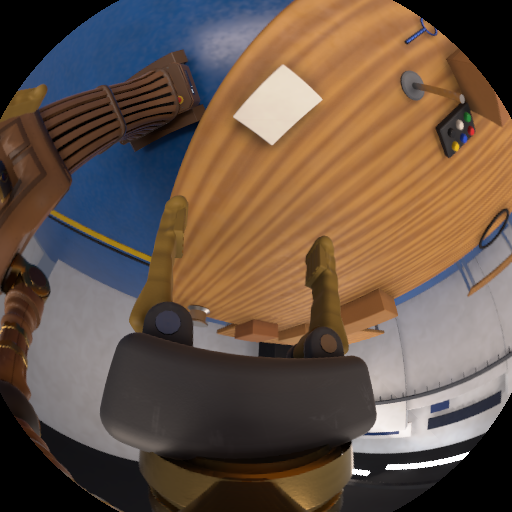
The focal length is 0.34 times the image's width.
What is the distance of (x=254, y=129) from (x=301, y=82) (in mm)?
120

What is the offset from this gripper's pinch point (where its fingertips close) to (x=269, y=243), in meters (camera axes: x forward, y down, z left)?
(0.402, -0.018, -0.044)

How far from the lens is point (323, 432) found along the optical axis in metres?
0.027

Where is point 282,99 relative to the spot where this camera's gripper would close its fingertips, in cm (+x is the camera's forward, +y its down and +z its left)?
(6.6, -23.2, -4.5)

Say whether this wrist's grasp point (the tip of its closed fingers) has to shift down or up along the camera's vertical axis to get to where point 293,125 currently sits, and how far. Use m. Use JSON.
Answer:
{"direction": "up", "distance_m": 0.227}

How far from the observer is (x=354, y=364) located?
46 millimetres

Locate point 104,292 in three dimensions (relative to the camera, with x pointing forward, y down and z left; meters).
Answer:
(2.800, 0.811, 3.364)

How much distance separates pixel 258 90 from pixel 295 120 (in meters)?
0.081

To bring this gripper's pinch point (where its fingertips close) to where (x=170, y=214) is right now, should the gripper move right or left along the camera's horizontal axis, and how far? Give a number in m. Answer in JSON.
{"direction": "left", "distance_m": 0.051}

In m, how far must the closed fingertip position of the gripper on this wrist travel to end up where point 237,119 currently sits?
0.235

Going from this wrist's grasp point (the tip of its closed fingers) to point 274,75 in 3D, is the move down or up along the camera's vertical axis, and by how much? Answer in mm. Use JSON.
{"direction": "up", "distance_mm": 259}

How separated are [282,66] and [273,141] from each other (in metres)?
0.143

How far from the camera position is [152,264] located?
6.9cm

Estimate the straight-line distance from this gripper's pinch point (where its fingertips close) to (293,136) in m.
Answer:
0.269

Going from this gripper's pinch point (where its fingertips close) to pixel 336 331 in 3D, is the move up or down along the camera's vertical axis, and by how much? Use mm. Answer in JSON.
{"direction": "down", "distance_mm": 57}

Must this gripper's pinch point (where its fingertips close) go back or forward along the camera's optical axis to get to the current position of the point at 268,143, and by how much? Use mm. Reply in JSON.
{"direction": "forward", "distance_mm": 163}

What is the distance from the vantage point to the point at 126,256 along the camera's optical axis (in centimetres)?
191.3

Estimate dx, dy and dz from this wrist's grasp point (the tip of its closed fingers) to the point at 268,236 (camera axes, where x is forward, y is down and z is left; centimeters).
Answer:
(37.8, -3.7, -3.9)

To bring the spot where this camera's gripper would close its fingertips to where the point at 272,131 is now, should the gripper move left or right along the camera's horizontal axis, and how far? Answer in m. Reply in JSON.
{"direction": "right", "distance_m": 0.031}

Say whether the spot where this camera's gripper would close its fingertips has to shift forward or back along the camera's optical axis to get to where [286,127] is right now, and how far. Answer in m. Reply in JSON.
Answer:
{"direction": "forward", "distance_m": 0.107}
